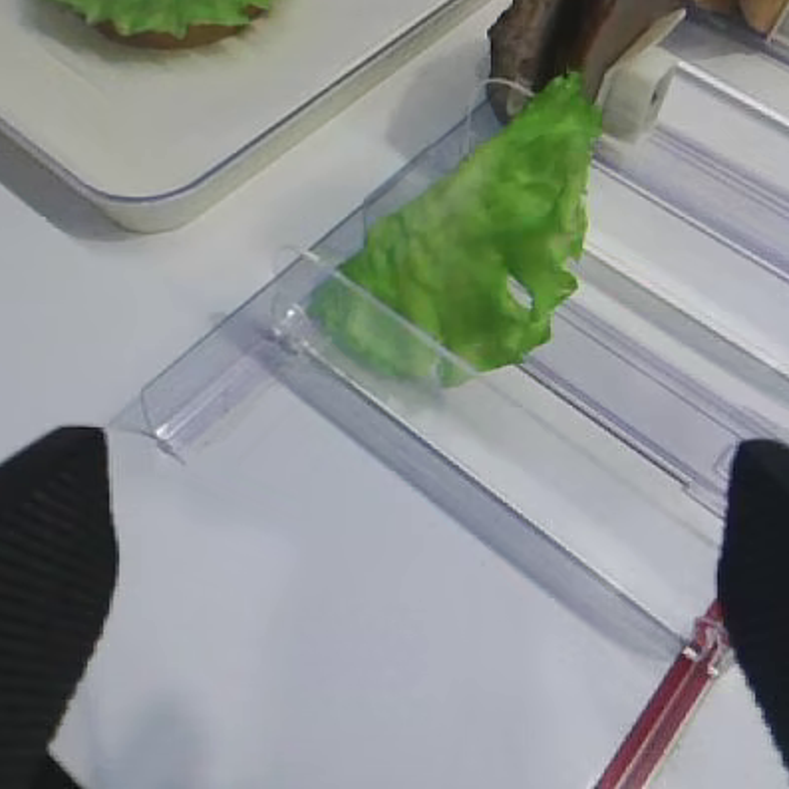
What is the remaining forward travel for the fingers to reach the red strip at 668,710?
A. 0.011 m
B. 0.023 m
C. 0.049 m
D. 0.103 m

D.

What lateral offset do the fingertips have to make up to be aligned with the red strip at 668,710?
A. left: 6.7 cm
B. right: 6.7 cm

B.

